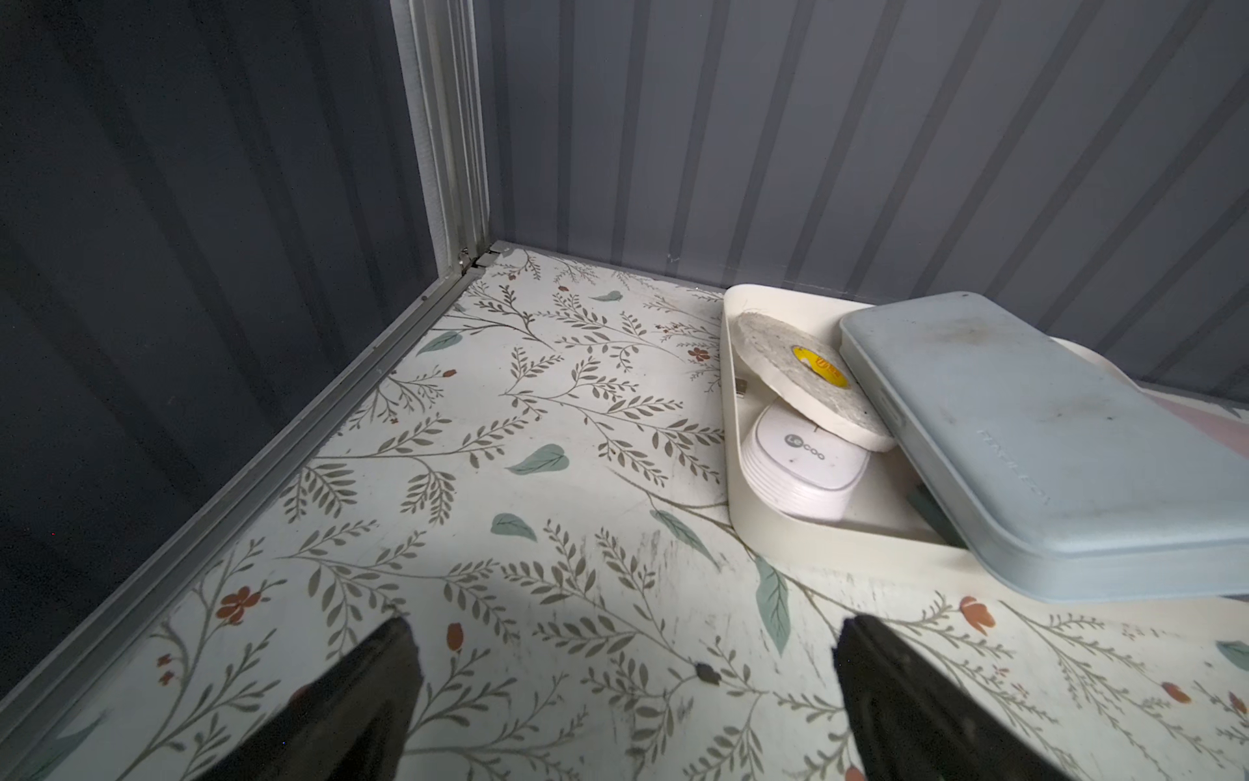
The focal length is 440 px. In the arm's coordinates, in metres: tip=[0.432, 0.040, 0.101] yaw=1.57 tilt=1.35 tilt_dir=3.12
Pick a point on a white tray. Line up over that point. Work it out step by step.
White tray: at (734, 405)
Going straight down, the gripper lands at: (601, 751)
Offset right in the picture ~ 0.061 m
Offset up in the picture ~ 0.127 m
Picture right, in the arm's axes = (cos(yaw), sin(yaw)) = (cos(1.57), sin(1.57)) = (0.001, 1.000)
Picture up, in the arm's axes = (-sin(yaw), cos(yaw)) = (-1.000, 0.001)
Move = offset right * picture right + offset up * picture up = 0.061 * (0.001, 1.000) + 0.127 * (-1.000, 0.001) = (-0.127, 0.061) m
Goal = tip + move = (0.432, 0.040) + (-0.127, 0.061) = (0.305, 0.101) m
Length of the move = sqrt((-0.127)**2 + 0.061**2) = 0.141 m
Lined up before moving (within 0.02 m)? 0.141 >= 0.02, so no
